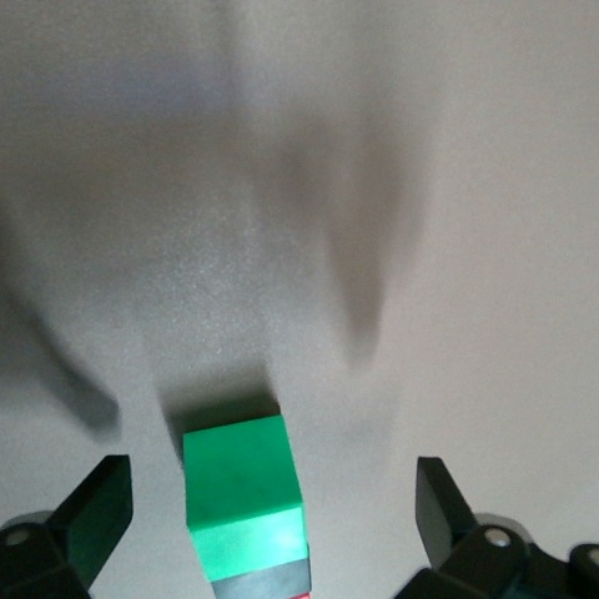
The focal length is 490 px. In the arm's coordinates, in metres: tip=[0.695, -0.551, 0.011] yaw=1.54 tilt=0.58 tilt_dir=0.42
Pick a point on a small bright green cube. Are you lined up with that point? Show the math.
Small bright green cube: at (245, 512)
Going straight down, the gripper lands at: (274, 487)
Error right in the image ≈ -0.012 m
Error up in the image ≈ 0.020 m (measured in the arm's xy plane; from this camera angle, the point appears below the landing spot)
Image right, in the arm's axes = (cos(yaw), sin(yaw)) = (cos(1.54), sin(1.54)) = (0.031, 1.000)
Image up, in the arm's axes = (-sin(yaw), cos(yaw)) = (-1.000, 0.031)
Move = error right · image right + error up · image up = -0.012 · (0.031, 1.000) + 0.020 · (-1.000, 0.031) = (-0.020, -0.011) m
New position = tip + move = (0.695, -0.551) + (-0.020, -0.011) = (0.675, -0.562) m
Distance to move = √((-0.020)² + (-0.011)²) = 0.023 m
Lined up (within 0.02 m)? 0.023 ≥ 0.02, so no
